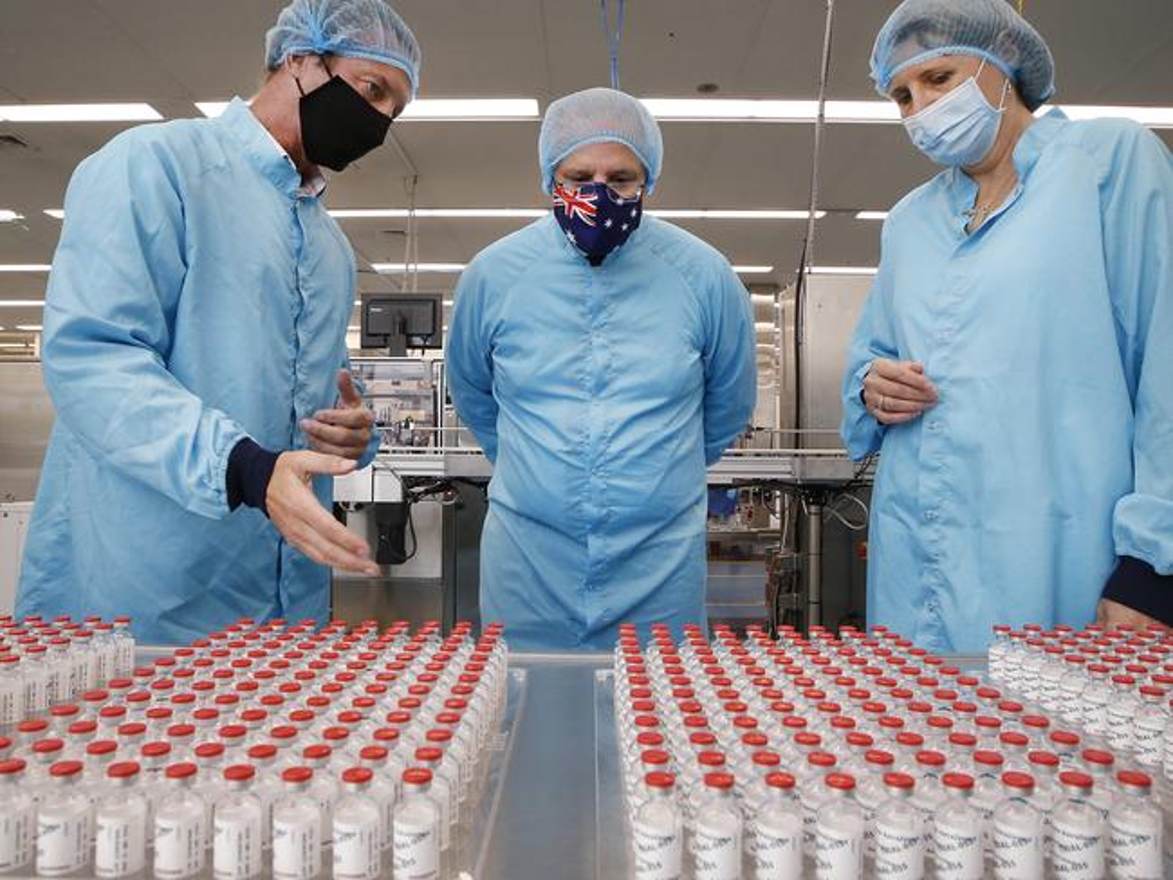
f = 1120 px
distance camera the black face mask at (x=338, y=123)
The camera is 1.66 metres from the black face mask at (x=338, y=123).
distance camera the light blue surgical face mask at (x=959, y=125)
The camera is 1.65 metres from the light blue surgical face mask at (x=959, y=125).
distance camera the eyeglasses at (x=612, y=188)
The camera is 1.76 metres from the eyeglasses at (x=612, y=188).
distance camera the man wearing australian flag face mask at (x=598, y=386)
The camera is 1.79 metres from the man wearing australian flag face mask at (x=598, y=386).
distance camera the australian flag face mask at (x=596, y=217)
The camera is 1.74 metres from the australian flag face mask at (x=596, y=217).
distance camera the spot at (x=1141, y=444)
The camera is 1.50 metres from the spot at (x=1141, y=444).
